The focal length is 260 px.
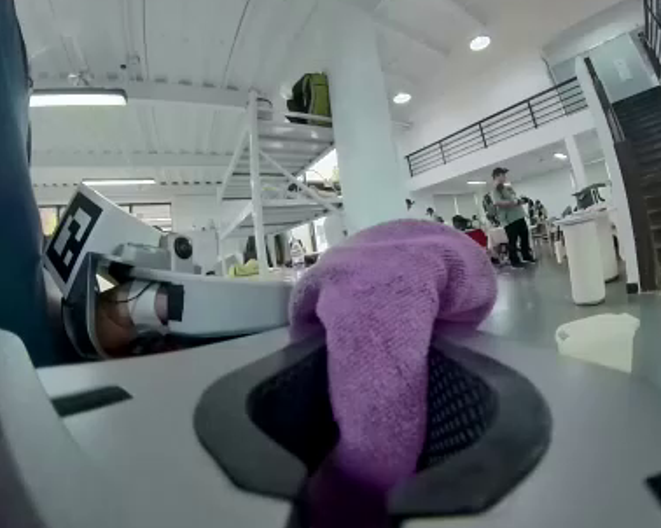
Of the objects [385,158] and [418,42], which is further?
[418,42]

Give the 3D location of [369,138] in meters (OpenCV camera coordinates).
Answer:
(0.184, -0.620, 1.206)

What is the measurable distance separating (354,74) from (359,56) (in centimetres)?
14.5

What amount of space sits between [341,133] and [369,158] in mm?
207

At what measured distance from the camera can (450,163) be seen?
6.81 metres

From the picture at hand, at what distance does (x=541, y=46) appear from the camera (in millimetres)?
3561

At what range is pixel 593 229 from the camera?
4.941 feet

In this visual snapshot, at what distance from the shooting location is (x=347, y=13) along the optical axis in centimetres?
112.8

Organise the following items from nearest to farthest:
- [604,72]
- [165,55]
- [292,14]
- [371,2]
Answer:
[371,2]
[292,14]
[165,55]
[604,72]

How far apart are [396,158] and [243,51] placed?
169.9 cm

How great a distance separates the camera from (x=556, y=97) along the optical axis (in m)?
3.88

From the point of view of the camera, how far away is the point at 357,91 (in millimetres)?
1168

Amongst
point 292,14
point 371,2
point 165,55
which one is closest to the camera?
point 371,2

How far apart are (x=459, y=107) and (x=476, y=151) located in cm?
160.5

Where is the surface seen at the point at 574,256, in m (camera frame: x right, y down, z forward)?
(1.987, 0.059, 1.654)

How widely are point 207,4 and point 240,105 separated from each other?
1.11 meters

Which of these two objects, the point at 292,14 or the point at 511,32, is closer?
the point at 292,14

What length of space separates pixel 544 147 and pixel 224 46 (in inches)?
259.15

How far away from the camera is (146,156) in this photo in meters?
3.58

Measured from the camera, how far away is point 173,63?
1769 mm

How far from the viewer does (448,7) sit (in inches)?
145.02

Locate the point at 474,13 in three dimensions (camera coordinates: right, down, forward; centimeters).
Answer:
(325.7, -584.2, 377.8)

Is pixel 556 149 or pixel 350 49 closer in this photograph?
pixel 350 49
